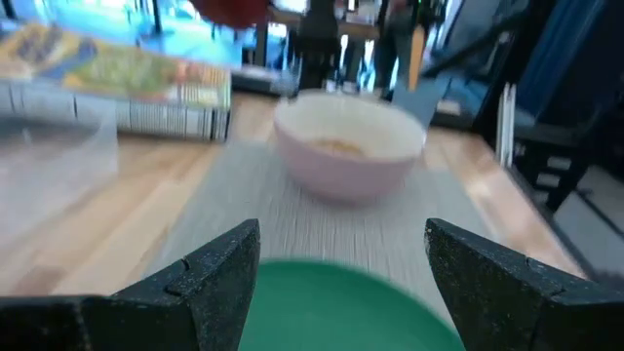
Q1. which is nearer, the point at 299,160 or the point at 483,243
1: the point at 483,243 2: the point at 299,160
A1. 1

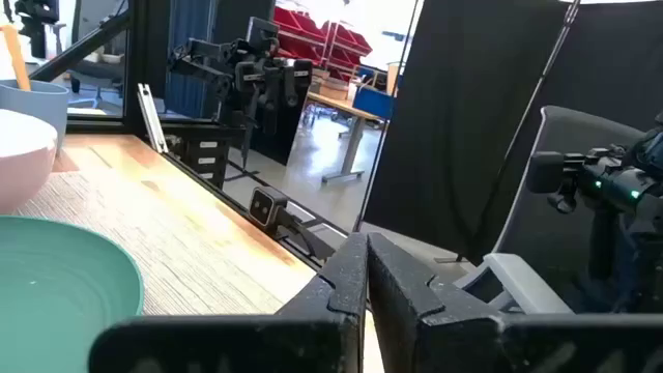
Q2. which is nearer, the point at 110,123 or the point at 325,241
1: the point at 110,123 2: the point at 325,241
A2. 2

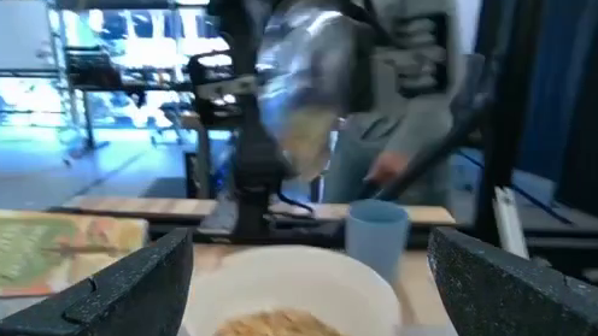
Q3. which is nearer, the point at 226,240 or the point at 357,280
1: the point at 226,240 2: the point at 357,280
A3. 2

